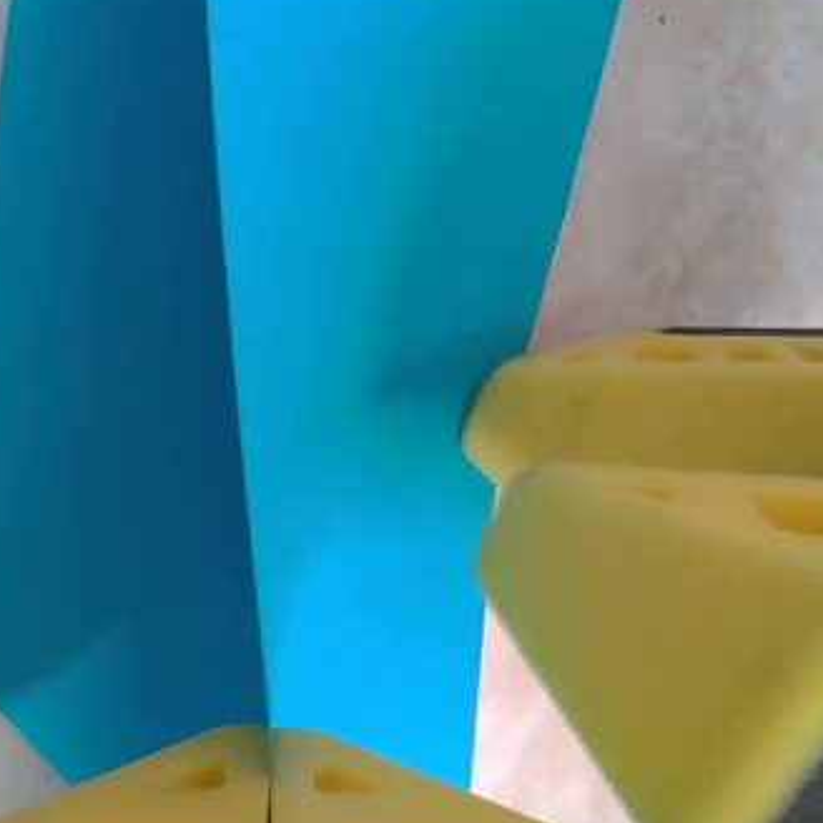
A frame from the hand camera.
<question>How far is it, along the gripper's heading, from the fingertips to the sheet at (307, 282)?</question>
<answer>The sheet at (307, 282): 0.038m.</answer>
<question>pointing at the sheet at (307, 282): required horizontal and vertical move</question>
<answer>Adjust 0.004m to the right and 0.036m up.</answer>
